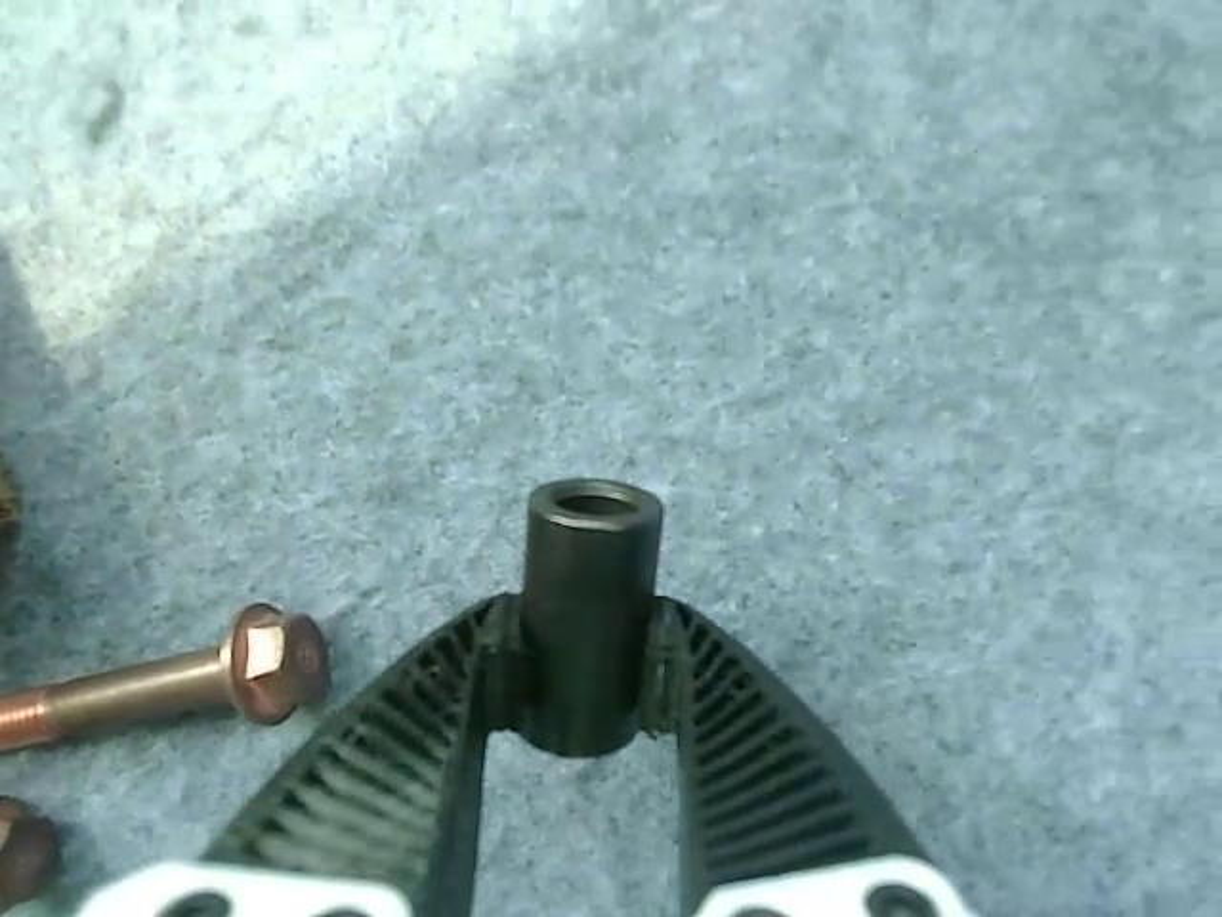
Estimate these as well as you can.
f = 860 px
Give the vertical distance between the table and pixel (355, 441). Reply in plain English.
Relative to the table, the height of pixel (355, 441) is 0.0 cm.
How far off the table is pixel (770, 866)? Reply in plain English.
Relative to the table, the height of pixel (770, 866) is 7.1 cm.
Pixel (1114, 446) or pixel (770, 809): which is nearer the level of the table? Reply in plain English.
Of pixel (1114, 446) and pixel (770, 809), pixel (1114, 446) is lower.
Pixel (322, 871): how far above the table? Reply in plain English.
Relative to the table, the height of pixel (322, 871) is 7.6 cm.
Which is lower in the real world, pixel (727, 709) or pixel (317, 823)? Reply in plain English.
The one that's lower is pixel (727, 709).
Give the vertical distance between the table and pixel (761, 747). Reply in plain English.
Measured up from the table, pixel (761, 747) is at 5.7 cm.
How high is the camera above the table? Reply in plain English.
The camera is 15.4 cm above the table.
